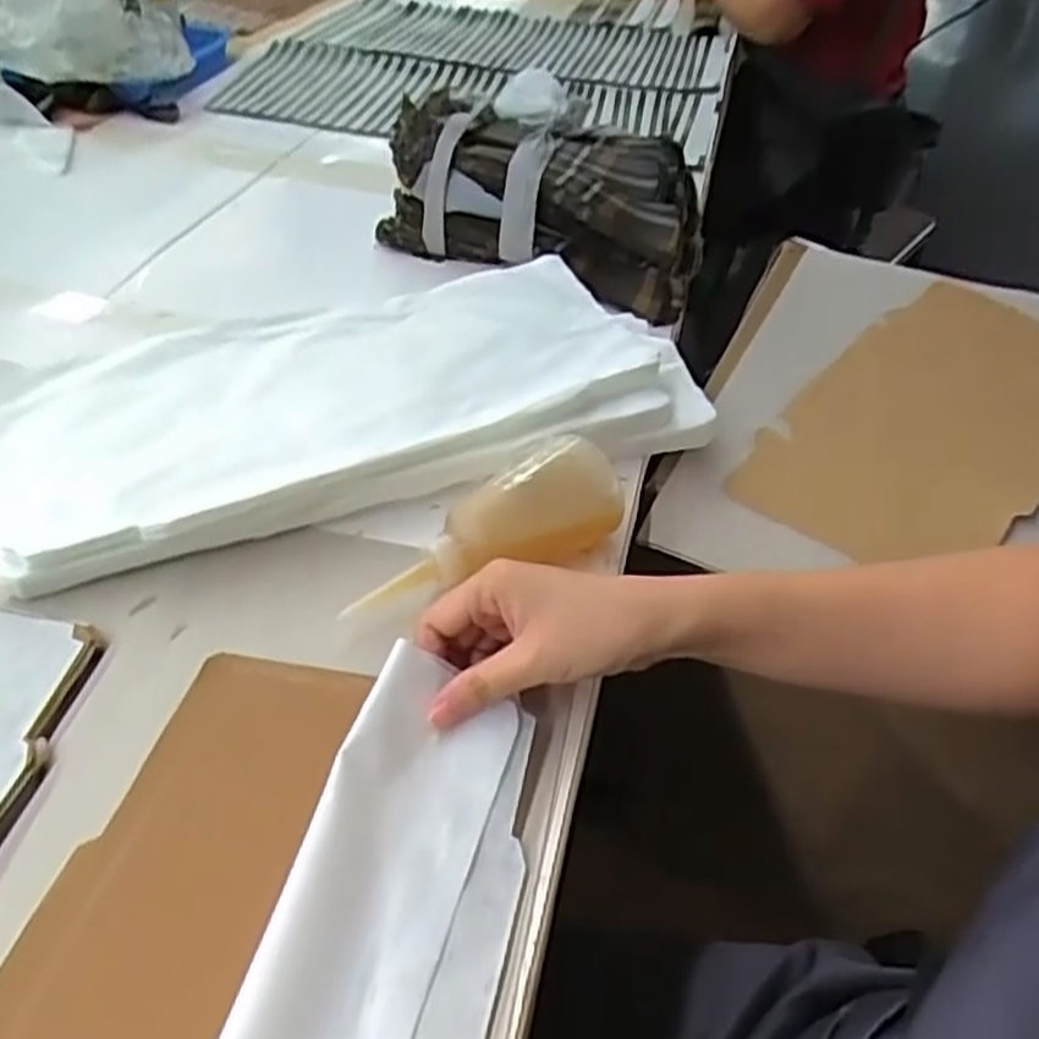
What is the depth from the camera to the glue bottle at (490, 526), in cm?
51.9
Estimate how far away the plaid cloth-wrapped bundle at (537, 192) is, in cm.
80.2
